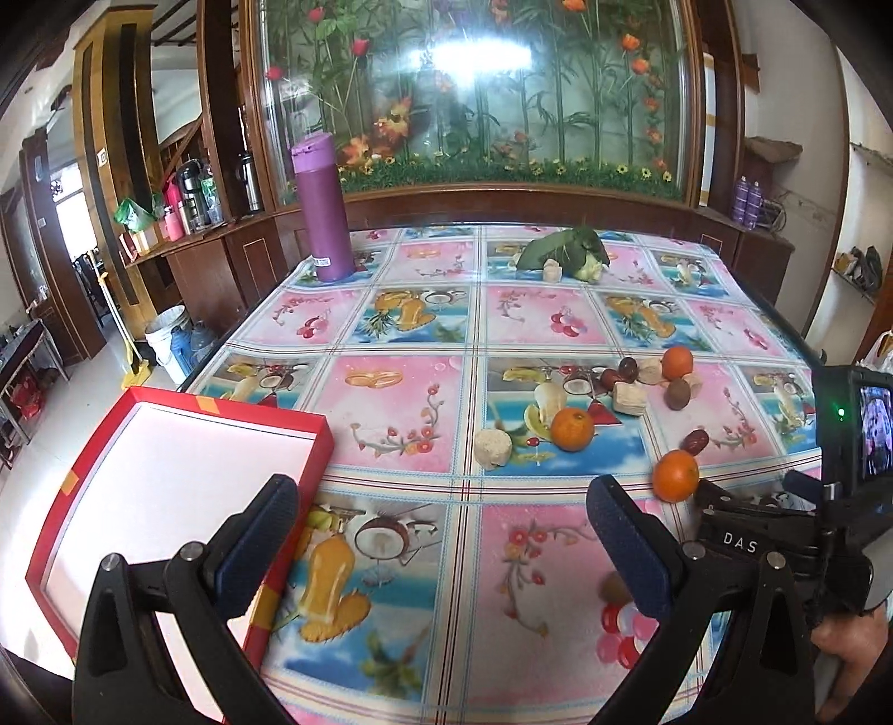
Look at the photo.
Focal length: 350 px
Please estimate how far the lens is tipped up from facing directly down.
52°
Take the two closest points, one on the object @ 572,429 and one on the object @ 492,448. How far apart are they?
30 millimetres
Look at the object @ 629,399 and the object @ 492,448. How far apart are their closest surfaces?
89 millimetres
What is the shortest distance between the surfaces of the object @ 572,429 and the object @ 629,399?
37 millimetres
